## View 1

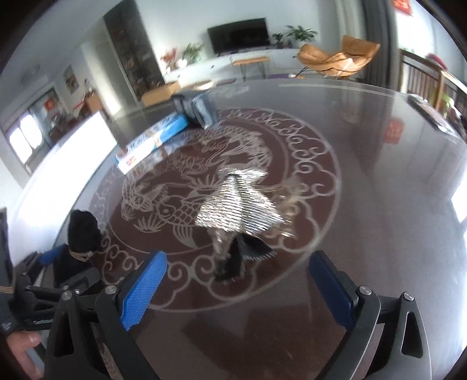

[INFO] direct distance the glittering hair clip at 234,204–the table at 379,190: 14.4 cm
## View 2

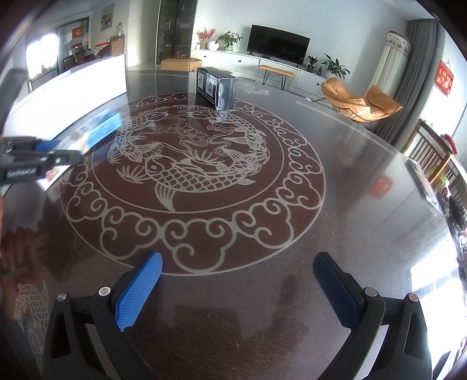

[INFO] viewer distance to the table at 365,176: 21.8 cm
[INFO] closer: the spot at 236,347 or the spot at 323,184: the spot at 236,347
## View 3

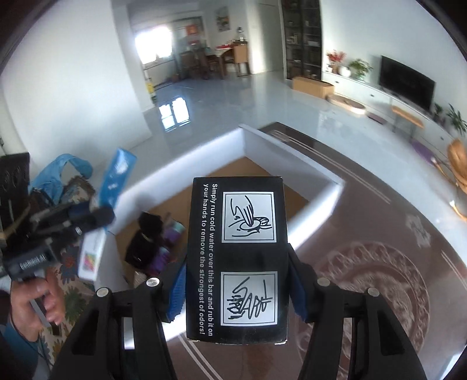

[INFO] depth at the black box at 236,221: 10.8 cm
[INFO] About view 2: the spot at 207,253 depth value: 11.7 cm
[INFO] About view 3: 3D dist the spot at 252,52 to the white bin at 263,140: 400.5 cm
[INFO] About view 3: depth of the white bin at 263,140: 42.9 cm
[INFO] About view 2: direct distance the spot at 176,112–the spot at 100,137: 11.7 cm
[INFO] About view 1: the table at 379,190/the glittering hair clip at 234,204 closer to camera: the glittering hair clip
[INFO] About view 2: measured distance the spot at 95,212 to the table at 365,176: 33.2 cm
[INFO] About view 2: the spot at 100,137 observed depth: 17.2 cm
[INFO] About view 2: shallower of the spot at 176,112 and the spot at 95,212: the spot at 95,212
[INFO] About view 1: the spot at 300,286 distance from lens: 10.3 cm
